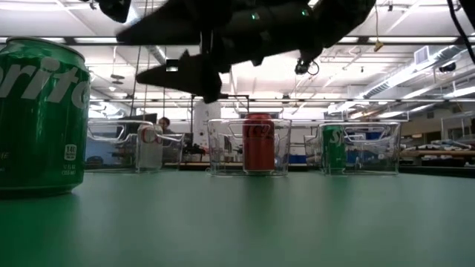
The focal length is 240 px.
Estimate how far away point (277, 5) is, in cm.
26.6
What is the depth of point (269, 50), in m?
0.274
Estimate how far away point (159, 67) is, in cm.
29.3
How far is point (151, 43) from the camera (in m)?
0.219
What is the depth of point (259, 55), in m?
0.278
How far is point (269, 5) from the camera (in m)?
0.266
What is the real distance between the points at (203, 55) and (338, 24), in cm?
15.9
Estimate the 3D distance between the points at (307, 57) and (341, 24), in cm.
5.0
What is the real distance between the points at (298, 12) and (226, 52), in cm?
9.4
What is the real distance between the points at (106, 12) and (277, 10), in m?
0.270
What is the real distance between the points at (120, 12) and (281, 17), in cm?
28.7
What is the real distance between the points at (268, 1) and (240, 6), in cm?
4.5
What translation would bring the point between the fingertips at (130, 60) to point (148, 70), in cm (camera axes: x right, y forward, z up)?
0.6, 3.5, -0.2
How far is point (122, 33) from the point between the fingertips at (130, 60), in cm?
3.8
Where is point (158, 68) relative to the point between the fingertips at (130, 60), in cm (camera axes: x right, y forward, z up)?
1.7, 3.9, 0.2
